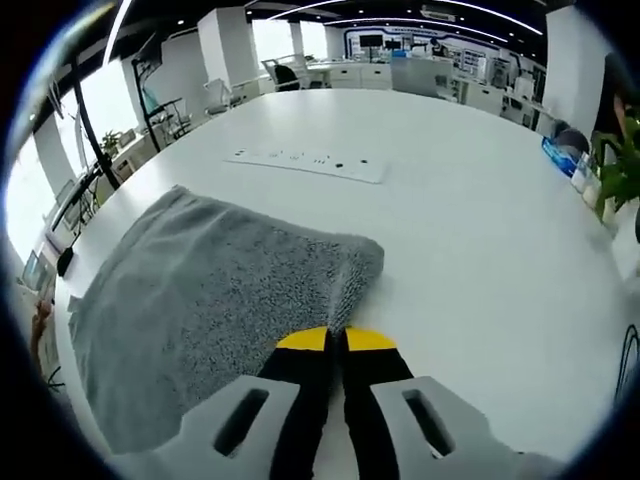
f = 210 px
1. Let me know the depth of the surface at [180, 182].
12.0 inches
2. Note to self: check how much farther the surface at [401, 211] is from the camera than the surface at [373, 312].
2.5 inches
3. Which of the surface at [222, 95] and the surface at [183, 216] is at the front, depth-wise?
The surface at [183, 216]
4. Give me the depth of the surface at [433, 346].
4.5 inches
5. I want to know how far the surface at [466, 376] is from the camera.
3.7 inches
6. How distant is the surface at [433, 346] from the surface at [401, 211]?
5.1 inches
7. What's the as-the-crow-flies distance from the surface at [373, 312] to the surface at [222, 95]?
133.2 inches
